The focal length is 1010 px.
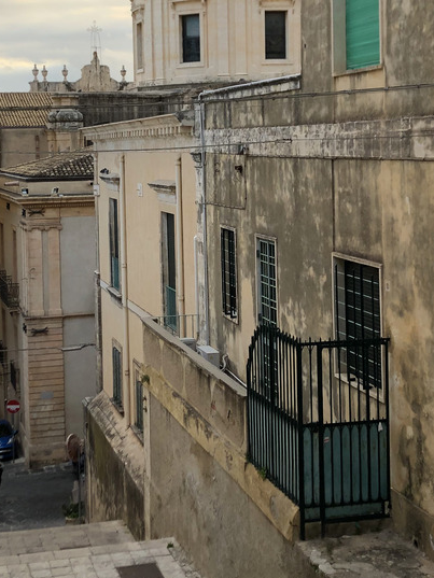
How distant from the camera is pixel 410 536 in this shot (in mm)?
9372

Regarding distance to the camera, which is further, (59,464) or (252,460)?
(59,464)

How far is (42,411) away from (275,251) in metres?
17.8

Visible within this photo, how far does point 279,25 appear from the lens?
29789 millimetres

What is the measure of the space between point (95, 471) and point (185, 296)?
25.5 feet

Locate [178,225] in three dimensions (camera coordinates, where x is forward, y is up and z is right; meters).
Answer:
(17.53, 1.11, -0.67)

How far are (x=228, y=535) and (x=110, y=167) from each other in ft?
42.0

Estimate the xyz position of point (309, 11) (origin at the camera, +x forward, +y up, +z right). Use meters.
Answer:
(11.22, 3.13, 1.05)

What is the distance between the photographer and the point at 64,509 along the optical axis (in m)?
25.5

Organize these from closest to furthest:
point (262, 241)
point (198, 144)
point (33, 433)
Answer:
point (262, 241)
point (198, 144)
point (33, 433)

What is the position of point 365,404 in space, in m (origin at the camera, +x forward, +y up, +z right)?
(10.23, -1.12, 1.46)

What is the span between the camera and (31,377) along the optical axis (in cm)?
2906

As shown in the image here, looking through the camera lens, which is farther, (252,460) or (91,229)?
(91,229)

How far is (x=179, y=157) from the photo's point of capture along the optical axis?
676 inches

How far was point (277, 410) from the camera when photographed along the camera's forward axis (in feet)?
31.8

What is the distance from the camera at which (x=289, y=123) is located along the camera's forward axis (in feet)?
39.2

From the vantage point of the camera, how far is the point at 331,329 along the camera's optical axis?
36.3 feet

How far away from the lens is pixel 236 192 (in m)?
14.3

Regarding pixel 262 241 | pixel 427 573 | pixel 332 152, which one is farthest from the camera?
pixel 262 241

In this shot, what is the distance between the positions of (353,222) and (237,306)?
185 inches

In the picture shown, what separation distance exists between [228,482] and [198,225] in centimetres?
558

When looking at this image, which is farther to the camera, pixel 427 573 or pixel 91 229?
pixel 91 229

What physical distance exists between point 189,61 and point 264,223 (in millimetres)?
18178
